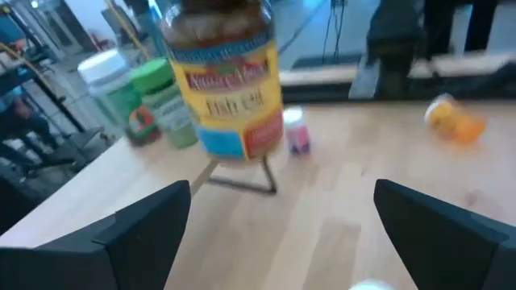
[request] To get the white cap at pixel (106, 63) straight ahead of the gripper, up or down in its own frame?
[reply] up
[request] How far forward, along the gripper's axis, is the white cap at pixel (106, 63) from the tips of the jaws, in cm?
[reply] 23 cm
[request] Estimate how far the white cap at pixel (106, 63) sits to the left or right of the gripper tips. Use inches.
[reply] left by 8 in
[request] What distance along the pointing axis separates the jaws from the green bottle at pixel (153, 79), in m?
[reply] 0.18 m
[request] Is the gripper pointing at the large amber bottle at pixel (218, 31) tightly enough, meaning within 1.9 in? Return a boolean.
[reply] false
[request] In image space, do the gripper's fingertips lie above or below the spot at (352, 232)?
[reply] above
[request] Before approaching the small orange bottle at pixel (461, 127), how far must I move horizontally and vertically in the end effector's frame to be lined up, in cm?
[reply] right by 28 cm, down by 5 cm
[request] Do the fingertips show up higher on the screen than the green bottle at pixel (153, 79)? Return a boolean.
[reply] false
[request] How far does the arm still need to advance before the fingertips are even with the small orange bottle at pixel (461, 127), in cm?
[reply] 27 cm
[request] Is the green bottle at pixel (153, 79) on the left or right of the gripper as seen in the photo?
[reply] left
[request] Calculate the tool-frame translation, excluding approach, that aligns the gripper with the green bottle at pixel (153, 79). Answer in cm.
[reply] left by 12 cm, up by 3 cm
